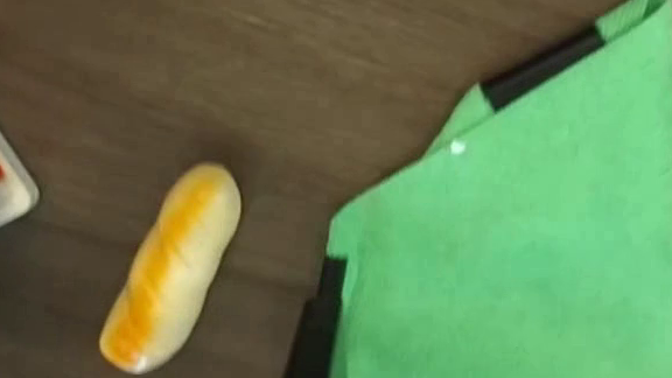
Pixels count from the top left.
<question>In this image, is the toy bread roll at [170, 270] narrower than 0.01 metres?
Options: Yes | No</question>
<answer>No</answer>
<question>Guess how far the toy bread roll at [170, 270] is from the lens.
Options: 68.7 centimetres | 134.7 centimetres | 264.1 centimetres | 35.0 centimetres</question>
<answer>35.0 centimetres</answer>
